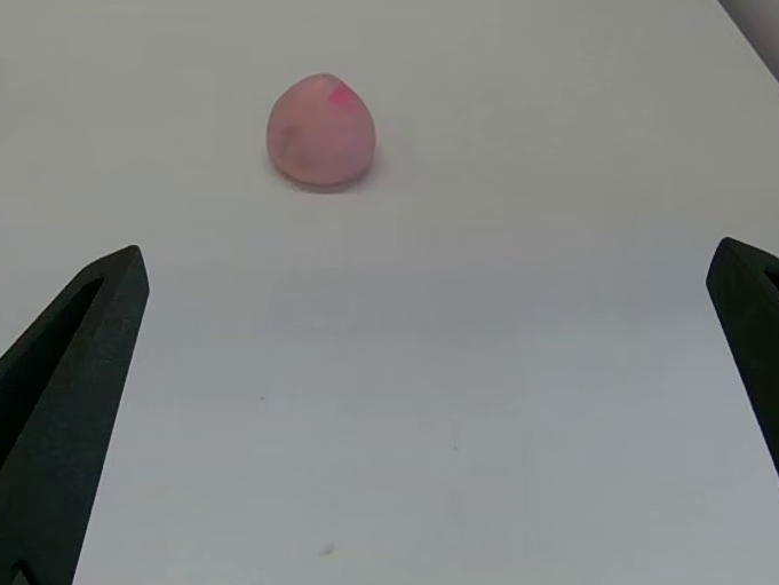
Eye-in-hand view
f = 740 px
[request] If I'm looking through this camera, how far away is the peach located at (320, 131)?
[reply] It's 39.2 centimeters away.
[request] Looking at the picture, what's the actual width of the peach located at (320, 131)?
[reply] Around 6.0 centimeters, I'd say.
